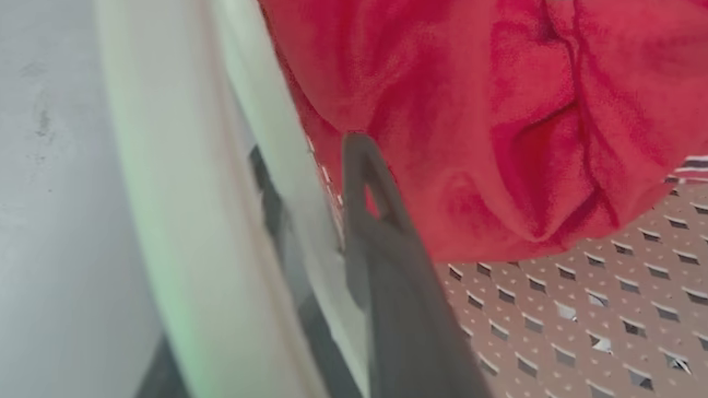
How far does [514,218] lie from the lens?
175 mm

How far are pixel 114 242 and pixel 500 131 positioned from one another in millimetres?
366

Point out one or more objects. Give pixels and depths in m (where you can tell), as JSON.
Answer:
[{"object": "handle", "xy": [157, 123]}, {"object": "shirt", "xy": [463, 67], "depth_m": 0.164}]

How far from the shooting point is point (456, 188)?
0.17m

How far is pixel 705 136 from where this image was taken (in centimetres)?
16.9

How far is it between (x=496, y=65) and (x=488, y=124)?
19mm

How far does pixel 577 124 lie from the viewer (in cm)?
17.7

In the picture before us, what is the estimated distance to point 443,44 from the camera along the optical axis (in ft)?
0.54

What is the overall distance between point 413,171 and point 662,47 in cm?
8.5

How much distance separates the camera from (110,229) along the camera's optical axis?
0.43 metres

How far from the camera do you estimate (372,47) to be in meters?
0.17

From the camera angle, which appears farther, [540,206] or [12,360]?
[12,360]

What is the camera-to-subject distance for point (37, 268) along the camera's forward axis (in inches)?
16.85

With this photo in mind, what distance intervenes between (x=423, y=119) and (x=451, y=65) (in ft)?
0.06

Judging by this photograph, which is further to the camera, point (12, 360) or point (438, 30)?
point (12, 360)

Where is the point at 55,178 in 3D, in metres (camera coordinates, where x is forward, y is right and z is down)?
(0.404, -0.229, -0.015)

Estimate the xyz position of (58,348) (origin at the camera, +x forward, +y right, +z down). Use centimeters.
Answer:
(46.1, -24.9, 12.6)
